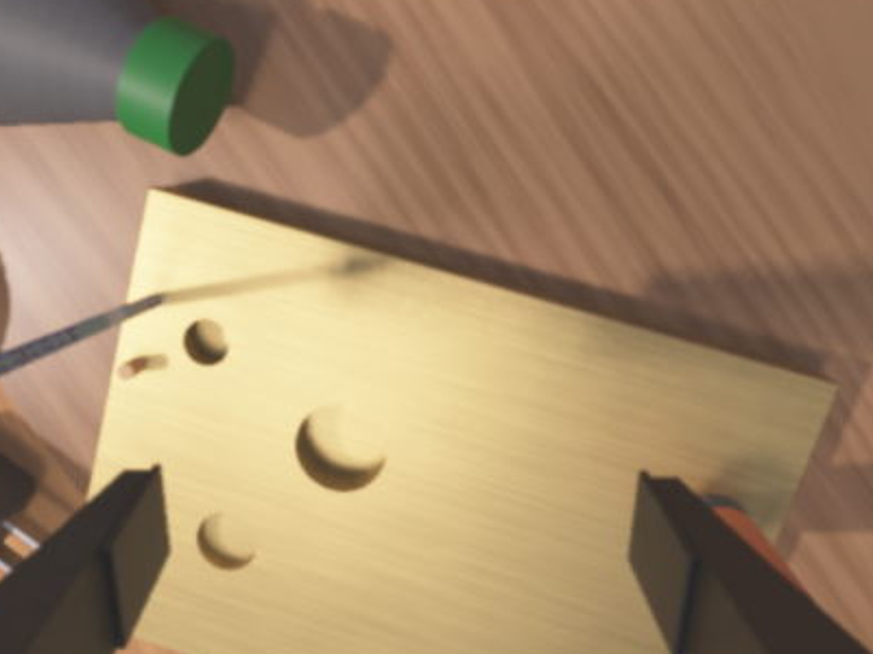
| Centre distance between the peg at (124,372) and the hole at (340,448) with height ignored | 2.4 in |
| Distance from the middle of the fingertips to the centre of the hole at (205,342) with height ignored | 2.5 in |
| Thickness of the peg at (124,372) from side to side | 0.2 in |
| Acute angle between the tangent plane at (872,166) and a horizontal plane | 0 degrees |
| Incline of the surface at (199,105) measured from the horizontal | 90 degrees |
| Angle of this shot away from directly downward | 14 degrees |
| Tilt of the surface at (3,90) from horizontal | 50 degrees |
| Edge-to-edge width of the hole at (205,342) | 0.5 in |
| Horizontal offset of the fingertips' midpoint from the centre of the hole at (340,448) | 1.4 in |
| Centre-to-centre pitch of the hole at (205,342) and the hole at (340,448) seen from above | 1.8 in |
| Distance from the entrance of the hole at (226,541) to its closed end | 0.2 in |
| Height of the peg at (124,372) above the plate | 0.3 in |
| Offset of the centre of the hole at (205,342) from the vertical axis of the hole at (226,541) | 2.3 in |
